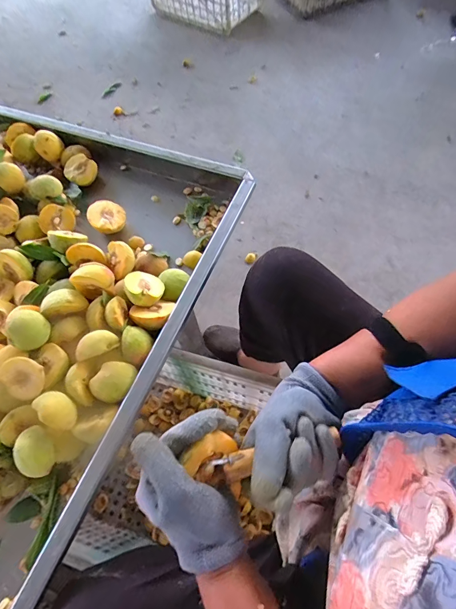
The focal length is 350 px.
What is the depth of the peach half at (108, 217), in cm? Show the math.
Edges: (86, 217), (126, 217)
True span ≈ 7.3 cm
Span in the image = 126 - 86 = 40 px
Depth = focal length * true span / span in the image = 350 * 7.3 / 40 = 63.9 cm
